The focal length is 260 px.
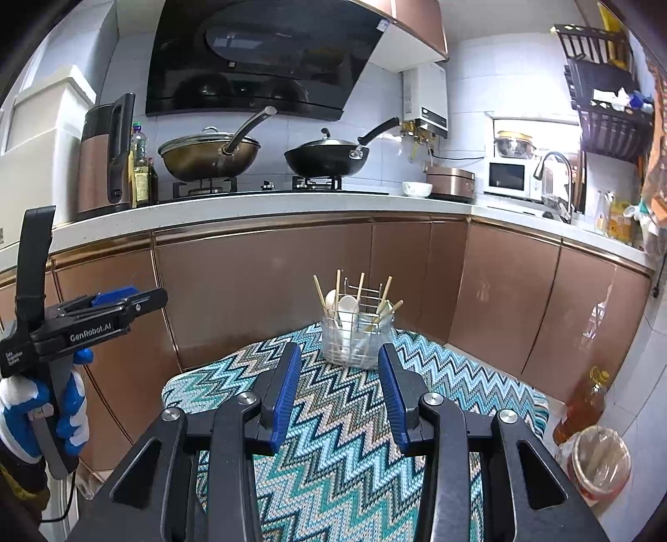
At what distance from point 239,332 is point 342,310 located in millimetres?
261

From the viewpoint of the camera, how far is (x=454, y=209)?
94.4cm

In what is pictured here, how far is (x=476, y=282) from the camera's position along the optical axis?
108.3 cm

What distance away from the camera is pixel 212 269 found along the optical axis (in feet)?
1.634

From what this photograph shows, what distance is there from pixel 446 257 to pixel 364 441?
0.860 m

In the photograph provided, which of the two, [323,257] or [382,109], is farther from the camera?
[382,109]

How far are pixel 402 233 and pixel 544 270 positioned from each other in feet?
2.060

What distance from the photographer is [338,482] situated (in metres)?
0.271

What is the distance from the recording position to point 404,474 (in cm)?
28.0

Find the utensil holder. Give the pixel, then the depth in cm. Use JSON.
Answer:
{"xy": [354, 333], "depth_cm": 49.4}

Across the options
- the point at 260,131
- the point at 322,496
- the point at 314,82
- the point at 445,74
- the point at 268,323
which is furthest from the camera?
the point at 445,74

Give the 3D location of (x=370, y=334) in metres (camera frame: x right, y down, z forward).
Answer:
(0.059, 0.097, 0.488)

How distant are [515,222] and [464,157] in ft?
2.868

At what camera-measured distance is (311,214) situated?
23.56 inches

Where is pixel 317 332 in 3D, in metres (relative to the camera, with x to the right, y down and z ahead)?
(-0.058, 0.123, 0.654)

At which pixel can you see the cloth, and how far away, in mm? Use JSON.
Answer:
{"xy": [345, 437], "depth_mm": 350}

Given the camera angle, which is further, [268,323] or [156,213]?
[268,323]

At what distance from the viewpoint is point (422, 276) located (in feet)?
3.105

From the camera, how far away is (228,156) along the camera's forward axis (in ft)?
1.959
